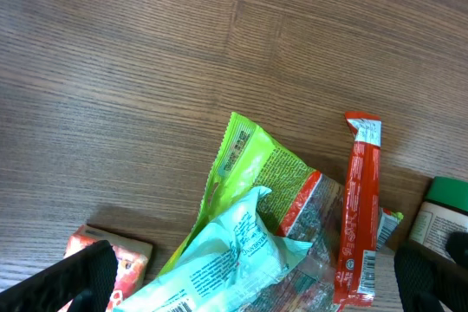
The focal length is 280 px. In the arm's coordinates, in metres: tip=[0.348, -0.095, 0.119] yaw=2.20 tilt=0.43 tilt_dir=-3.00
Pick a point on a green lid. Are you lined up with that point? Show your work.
Green lid: pixel (456, 193)
Where the gripper would land: (222, 189)
Offset right in the image ≈ 0.182 m
Offset up in the image ≈ -0.004 m
Image right, in the arm's axes = (cos(yaw), sin(yaw)) = (cos(2.20), sin(2.20)) = (-0.589, 0.808)
Image up, in the arm's axes = (-sin(yaw), cos(yaw)) = (-0.808, -0.589)
Move = offset right × image right + offset up × image up = 0.182 × (-0.589, 0.808) + (-0.004) × (-0.808, -0.589) = (-0.104, 0.149) m
New position = tip + move = (0.348, -0.095) + (-0.104, 0.149) = (0.244, 0.054) m
Distance to move = √((-0.104)² + 0.149²) = 0.182 m
Lined up (within 0.02 m)? 0.182 ≥ 0.02, so no
